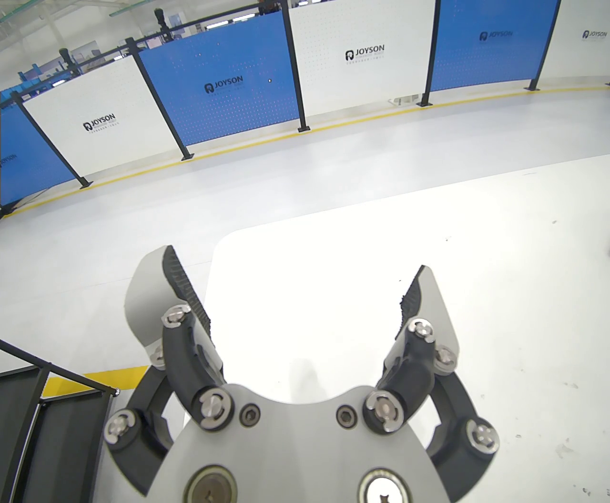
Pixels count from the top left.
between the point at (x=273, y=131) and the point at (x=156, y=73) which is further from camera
the point at (x=273, y=131)
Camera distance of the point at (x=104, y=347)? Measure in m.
1.19 m
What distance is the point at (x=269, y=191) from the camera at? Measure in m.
1.82 m
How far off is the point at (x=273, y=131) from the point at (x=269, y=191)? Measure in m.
1.03 m
